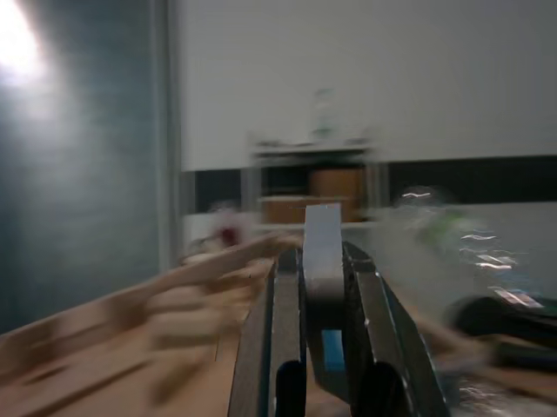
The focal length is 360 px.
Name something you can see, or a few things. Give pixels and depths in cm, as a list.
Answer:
- thin pale strip (322,252): 9.7 cm

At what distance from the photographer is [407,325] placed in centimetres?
7.1

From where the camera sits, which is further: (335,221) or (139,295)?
(139,295)

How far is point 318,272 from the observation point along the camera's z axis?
91 millimetres

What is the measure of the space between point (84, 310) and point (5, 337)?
6.8 cm

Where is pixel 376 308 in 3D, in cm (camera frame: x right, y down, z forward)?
(2.0, 2.1, 7.3)

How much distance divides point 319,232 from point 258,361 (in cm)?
4.8

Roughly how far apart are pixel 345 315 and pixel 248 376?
0.098ft

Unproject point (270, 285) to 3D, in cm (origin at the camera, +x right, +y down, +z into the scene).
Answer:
(-0.3, 1.8, 8.2)

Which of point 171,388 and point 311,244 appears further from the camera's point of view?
point 171,388

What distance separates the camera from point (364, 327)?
0.230 ft

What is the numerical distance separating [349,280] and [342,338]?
15mm

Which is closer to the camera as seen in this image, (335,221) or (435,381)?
(435,381)

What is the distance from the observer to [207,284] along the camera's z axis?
1.334ft

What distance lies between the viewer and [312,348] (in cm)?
9.0

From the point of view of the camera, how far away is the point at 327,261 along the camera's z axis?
3.69 inches

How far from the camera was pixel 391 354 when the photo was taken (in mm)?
64

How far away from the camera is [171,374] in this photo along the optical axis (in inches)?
10.43
